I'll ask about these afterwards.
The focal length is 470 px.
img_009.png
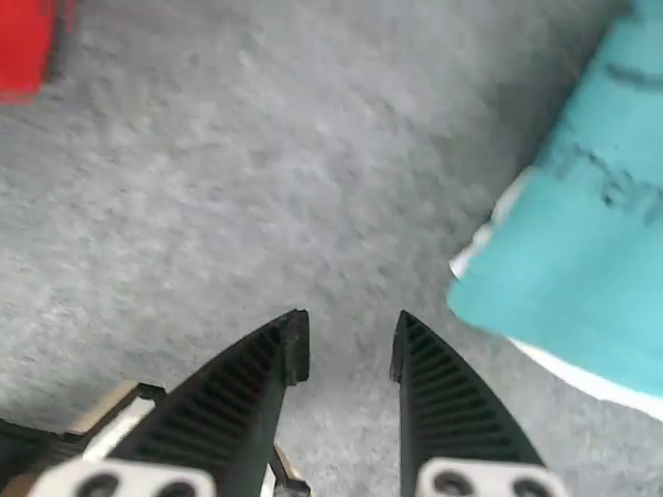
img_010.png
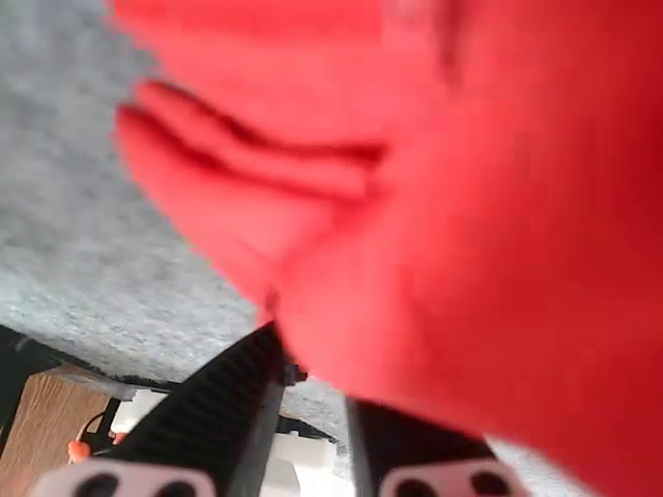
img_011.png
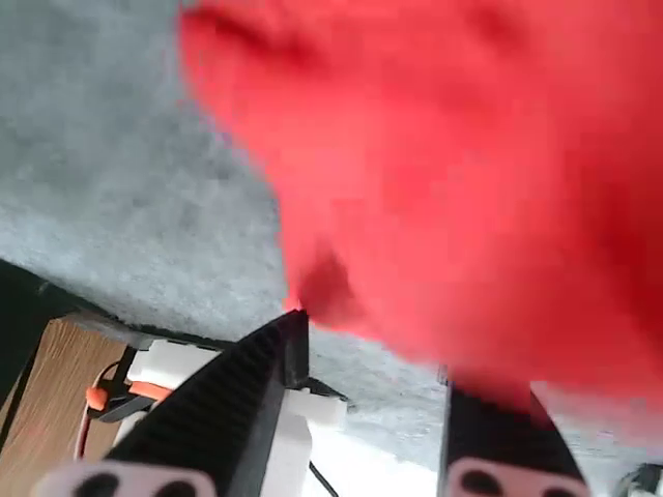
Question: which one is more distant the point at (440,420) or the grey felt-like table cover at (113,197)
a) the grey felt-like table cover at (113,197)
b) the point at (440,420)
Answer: b) the point at (440,420)

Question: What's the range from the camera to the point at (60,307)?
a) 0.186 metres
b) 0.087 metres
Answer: a) 0.186 metres

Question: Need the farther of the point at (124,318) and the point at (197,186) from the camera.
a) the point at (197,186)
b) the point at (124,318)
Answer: b) the point at (124,318)

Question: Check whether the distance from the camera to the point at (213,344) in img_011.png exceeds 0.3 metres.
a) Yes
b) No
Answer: b) No

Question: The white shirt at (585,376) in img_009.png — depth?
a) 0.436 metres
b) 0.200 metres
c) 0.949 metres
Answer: b) 0.200 metres

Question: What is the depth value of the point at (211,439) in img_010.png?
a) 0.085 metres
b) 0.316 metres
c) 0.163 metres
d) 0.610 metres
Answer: a) 0.085 metres

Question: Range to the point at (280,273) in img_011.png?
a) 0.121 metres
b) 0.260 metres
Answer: a) 0.121 metres

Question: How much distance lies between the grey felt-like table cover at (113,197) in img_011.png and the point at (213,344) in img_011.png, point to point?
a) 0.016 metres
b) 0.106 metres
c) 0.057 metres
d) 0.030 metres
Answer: b) 0.106 metres

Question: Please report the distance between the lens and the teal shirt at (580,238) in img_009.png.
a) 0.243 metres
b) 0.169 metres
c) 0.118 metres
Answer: b) 0.169 metres

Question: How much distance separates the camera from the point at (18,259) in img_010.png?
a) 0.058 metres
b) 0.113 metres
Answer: b) 0.113 metres

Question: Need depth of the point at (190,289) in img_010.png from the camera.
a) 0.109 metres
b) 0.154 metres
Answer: a) 0.109 metres

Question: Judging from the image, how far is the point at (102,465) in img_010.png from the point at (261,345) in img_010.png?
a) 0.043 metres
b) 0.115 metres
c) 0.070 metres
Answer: a) 0.043 metres

